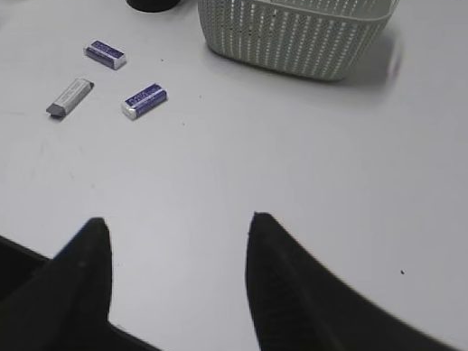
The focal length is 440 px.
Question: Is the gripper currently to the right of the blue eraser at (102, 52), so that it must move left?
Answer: Yes

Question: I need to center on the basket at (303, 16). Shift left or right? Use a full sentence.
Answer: The basket at (303, 16) lies to the gripper's right.

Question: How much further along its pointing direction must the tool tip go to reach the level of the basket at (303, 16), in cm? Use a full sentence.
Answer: The approach depth from the fingertips to the basket at (303, 16) is about 34.0 cm.

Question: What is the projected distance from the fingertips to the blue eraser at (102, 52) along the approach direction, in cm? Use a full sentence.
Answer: In the gripper's forward direction, the gap from the tips to the blue eraser at (102, 52) measures 41.2 cm.

